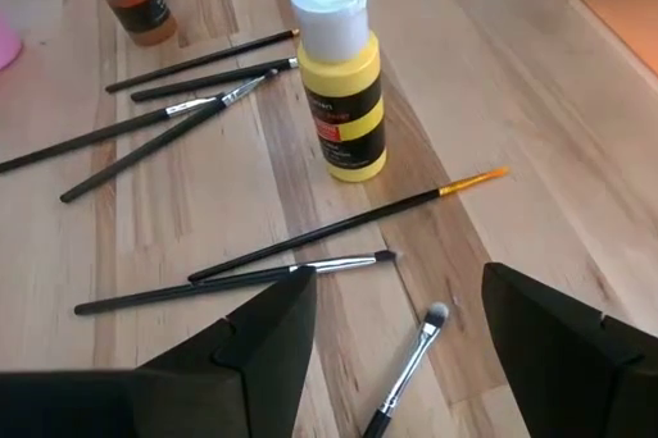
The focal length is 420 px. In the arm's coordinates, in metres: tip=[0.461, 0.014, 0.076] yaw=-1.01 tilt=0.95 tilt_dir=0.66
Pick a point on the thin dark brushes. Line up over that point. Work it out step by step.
Thin dark brushes: at (348, 220)
Spot straight below the gripper: (418, 352)
Gap right in the picture ≈ -0.031 m
Gap up in the picture ≈ 0.064 m
Picture right, in the arm's axes = (cos(yaw), sin(yaw)) = (cos(-1.01), sin(-1.01)) = (0.532, -0.847)
Picture up, in the arm's axes = (-sin(yaw), cos(yaw)) = (0.847, 0.532)
Move = gap right × picture right + gap up × picture up = -0.031 × (0.532, -0.847) + 0.064 × (0.847, 0.532) = (0.038, 0.060) m
Goal = tip + move = (0.461, 0.014) + (0.038, 0.060) = (0.499, 0.074) m
Distance to move = √(0.038² + 0.060²) = 0.071 m
Lined up already (within 0.02 m)? 0.071 ≥ 0.02, so no
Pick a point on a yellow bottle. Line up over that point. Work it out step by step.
Yellow bottle: at (339, 92)
Spot straight below the gripper: (418, 352)
Gap right in the picture ≈ -0.024 m
Gap up in the picture ≈ 0.085 m
Picture right, in the arm's axes = (cos(yaw), sin(yaw)) = (cos(-1.01), sin(-1.01)) = (0.532, -0.847)
Picture up, in the arm's axes = (-sin(yaw), cos(yaw)) = (0.847, 0.532)
Move = gap right × picture right + gap up × picture up = -0.024 × (0.532, -0.847) + 0.085 × (0.847, 0.532) = (0.059, 0.066) m
Goal = tip + move = (0.461, 0.014) + (0.059, 0.066) = (0.520, 0.080) m
Distance to move = √(0.059² + 0.066²) = 0.089 m
Lined up already (within 0.02 m)? 0.089 ≥ 0.02, so no
